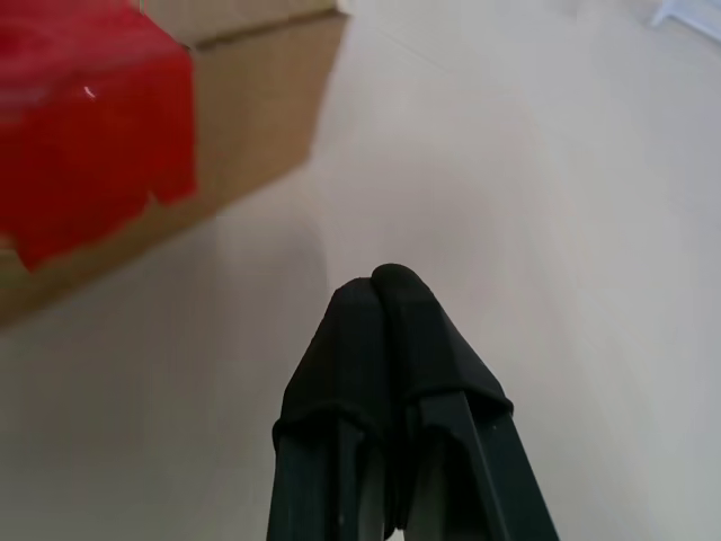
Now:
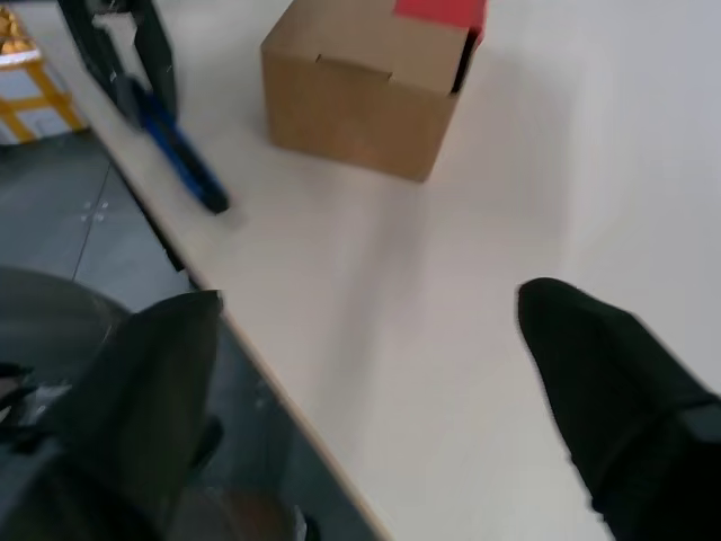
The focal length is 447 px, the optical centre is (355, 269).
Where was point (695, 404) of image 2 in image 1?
on the gripper
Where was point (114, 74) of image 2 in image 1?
out of view
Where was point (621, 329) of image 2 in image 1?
on the gripper
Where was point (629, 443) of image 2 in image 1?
on the gripper
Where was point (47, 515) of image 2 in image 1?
on the gripper
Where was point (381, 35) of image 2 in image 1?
out of view
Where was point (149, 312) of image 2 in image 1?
on the gripper
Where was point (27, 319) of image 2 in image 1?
out of view
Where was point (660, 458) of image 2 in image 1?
on the gripper
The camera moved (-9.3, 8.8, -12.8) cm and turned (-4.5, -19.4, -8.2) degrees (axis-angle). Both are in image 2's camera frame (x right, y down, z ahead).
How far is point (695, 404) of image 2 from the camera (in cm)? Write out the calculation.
Same point in image 1: it moves with the camera, so can't triangulate
Depth by eye ≈ 6.0 cm
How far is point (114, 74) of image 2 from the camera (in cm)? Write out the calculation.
Same point in image 1: out of view, so can't triangulate
Depth by eye ≈ 23.0 cm
